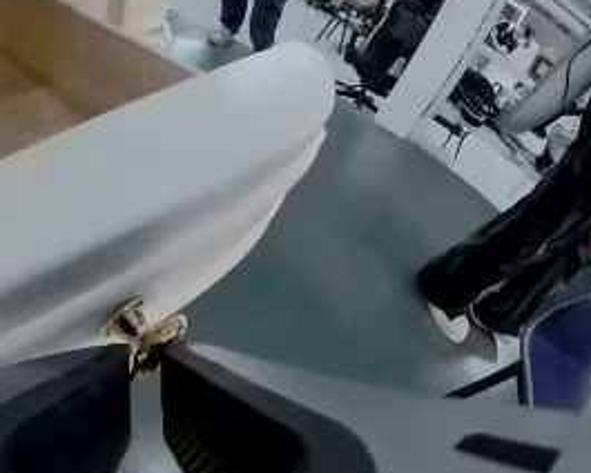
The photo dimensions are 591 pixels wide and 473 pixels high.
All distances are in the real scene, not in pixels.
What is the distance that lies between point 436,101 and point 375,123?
41.3cm

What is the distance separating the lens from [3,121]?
16.5cm

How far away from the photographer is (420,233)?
64.45 inches

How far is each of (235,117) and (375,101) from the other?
2867 mm

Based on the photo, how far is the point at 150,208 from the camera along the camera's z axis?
8.8 cm

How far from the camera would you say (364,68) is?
2.540m

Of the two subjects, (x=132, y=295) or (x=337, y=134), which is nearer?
(x=132, y=295)

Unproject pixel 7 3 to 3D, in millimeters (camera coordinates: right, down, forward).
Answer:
(-223, -201, 168)

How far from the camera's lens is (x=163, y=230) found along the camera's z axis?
0.096 m

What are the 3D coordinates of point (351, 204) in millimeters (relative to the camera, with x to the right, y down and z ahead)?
(235, -132, 1504)

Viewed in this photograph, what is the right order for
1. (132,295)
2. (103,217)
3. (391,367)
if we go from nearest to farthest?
1. (103,217)
2. (132,295)
3. (391,367)

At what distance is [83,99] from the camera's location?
20.6 cm

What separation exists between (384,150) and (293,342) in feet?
4.815

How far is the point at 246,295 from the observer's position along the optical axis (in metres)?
0.937

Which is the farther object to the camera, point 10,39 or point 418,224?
point 418,224

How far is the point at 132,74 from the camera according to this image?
183 millimetres

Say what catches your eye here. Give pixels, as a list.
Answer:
- small gold knob (146,331)

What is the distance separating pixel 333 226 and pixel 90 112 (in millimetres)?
1167
